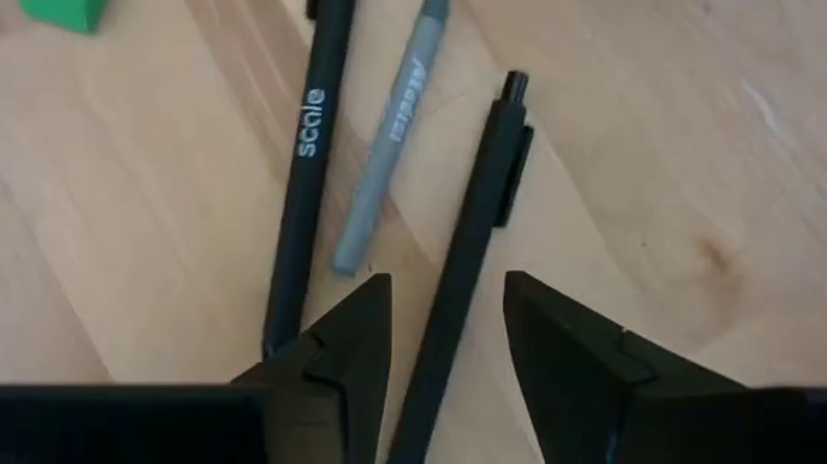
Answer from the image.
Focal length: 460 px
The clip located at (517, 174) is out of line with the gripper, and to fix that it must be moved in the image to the left.
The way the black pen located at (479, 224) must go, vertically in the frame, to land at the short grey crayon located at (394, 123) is up.
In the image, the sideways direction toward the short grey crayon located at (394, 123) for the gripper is left.
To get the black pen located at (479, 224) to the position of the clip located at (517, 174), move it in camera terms 11 millimeters to the right, 14 millimeters up and 4 millimeters forward.
